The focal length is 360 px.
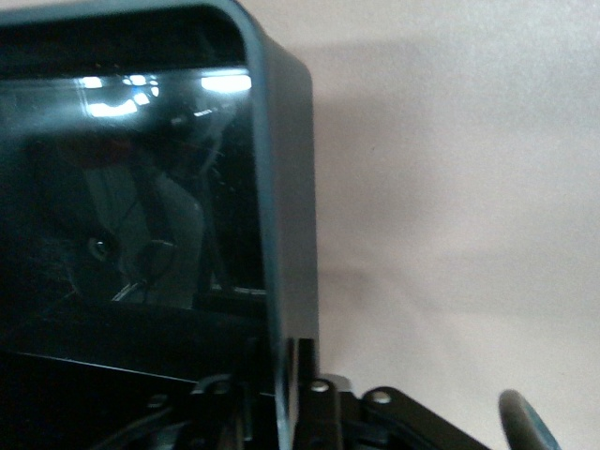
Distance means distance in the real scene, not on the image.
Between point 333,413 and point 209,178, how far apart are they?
146 mm

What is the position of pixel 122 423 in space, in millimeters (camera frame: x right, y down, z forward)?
(-50, 55, 100)

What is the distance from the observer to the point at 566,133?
163 mm

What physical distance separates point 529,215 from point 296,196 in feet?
0.41

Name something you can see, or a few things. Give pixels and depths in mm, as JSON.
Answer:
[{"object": "box wall", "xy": [281, 187], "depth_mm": 106}]

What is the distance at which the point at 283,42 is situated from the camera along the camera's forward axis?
0.18 metres

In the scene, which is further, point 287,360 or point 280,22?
point 280,22

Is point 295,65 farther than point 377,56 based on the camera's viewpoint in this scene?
No

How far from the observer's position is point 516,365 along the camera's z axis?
21.1 cm

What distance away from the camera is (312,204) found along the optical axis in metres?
0.18

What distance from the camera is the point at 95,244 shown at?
9.50 inches

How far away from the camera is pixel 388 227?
19.9 cm

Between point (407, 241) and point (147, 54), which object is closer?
point (147, 54)

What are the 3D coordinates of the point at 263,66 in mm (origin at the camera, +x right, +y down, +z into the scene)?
(-9, -37, 84)

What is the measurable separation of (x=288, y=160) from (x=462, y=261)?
0.13 m

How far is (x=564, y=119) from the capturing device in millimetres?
161

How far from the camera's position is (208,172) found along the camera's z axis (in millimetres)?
205

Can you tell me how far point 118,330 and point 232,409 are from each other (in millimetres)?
192
